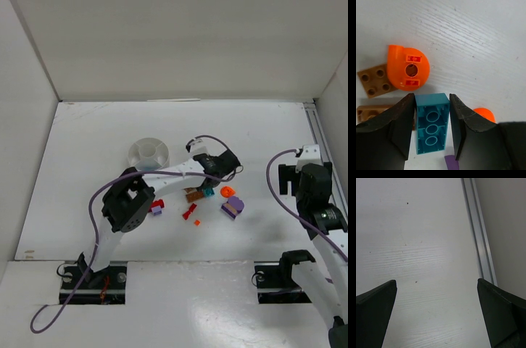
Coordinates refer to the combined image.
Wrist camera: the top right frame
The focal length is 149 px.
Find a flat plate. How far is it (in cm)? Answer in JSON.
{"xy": [375, 80], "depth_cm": 15.7}
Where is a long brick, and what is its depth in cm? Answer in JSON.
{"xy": [431, 128], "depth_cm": 14.5}
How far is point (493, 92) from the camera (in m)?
0.20
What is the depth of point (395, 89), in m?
0.16
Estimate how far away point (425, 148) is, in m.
0.15
